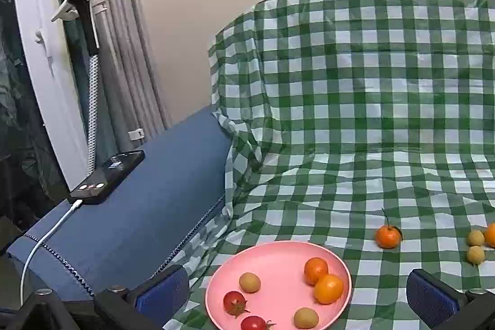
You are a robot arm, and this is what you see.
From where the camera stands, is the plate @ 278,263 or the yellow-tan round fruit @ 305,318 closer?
That's the yellow-tan round fruit.
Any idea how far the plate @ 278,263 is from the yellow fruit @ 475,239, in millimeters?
About 308 mm apart.
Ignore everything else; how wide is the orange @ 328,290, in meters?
Somewhere near 0.036 m.
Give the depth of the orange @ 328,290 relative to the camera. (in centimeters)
Estimated at 41.4 cm.
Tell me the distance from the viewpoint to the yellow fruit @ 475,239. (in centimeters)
Around 46.4 cm.
